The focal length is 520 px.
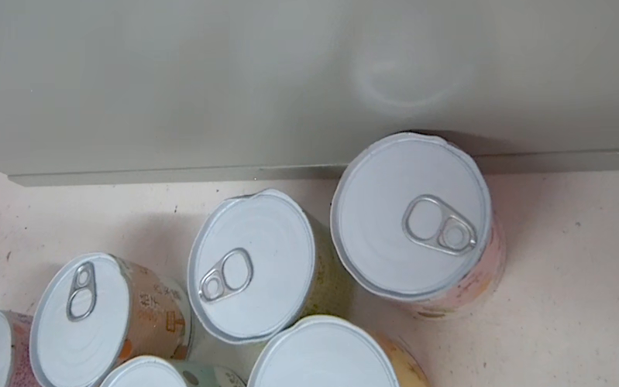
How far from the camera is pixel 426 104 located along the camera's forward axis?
9.21 inches

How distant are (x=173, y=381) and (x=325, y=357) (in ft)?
0.27

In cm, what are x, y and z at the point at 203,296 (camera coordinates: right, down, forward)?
(-5.6, 4.9, 27.9)

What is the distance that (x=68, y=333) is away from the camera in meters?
0.31

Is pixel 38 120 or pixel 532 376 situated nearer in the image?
pixel 532 376

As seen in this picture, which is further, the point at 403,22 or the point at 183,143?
the point at 183,143

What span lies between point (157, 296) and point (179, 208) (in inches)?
3.04

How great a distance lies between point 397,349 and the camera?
268 mm

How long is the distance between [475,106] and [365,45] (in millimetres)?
64

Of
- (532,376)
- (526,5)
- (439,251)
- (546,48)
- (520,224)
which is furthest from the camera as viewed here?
(520,224)

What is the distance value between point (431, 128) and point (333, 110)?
4.9 centimetres

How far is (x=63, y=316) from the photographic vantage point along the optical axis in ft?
1.04

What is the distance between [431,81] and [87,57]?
156 millimetres

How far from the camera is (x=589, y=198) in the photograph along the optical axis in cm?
27.0

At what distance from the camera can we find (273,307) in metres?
0.26

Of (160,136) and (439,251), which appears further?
(160,136)

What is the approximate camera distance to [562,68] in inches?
7.68

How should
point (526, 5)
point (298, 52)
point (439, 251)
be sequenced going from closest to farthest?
point (526, 5), point (298, 52), point (439, 251)

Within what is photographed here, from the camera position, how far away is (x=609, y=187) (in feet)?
0.88

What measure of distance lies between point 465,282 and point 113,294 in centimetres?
19.5

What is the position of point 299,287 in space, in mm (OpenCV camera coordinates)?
(-5, 41, 257)

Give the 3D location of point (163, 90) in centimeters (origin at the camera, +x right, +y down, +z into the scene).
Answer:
(-7.3, -4.9, 25.5)

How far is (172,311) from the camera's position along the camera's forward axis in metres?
0.33
